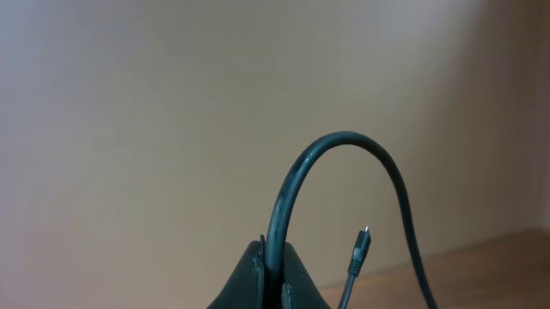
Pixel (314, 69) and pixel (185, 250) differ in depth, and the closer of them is pixel (314, 69).
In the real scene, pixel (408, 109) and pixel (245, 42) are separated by 35.2 centimetres, point to point.
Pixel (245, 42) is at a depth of 49.9 centimetres.
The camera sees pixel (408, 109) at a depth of 56.9 centimetres.
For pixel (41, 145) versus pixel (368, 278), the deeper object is pixel (368, 278).
